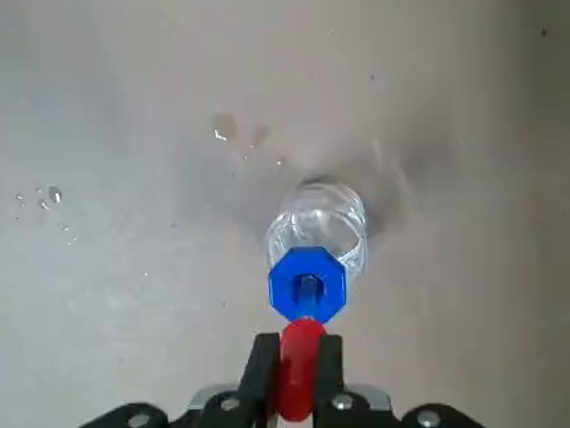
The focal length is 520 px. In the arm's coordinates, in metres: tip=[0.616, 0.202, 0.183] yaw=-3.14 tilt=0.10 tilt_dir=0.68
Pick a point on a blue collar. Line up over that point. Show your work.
Blue collar: at (306, 285)
Going straight down, the gripper lands at: (305, 342)
Offset right in the image ≈ -0.007 m
Offset up in the image ≈ -0.006 m (as if seen from straight overhead; perspective puts the point's pixel above the landing spot)
Image right, in the arm's axes = (cos(yaw), sin(yaw)) = (cos(-3.14), sin(-3.14)) = (-1.000, -0.002)
Image up, in the arm's axes = (-sin(yaw), cos(yaw)) = (0.002, -1.000)
Move = offset right * image right + offset up * image up = -0.007 * (-1.000, -0.002) + (-0.006) * (0.002, -1.000) = (0.007, 0.006) m
Target = tip + move = (0.616, 0.202) + (0.007, 0.006) = (0.623, 0.208) m
Length of the move = sqrt(0.007^2 + 0.006^2) = 0.009 m
Already lined up (within 0.02 m)? 0.009 < 0.02, so yes
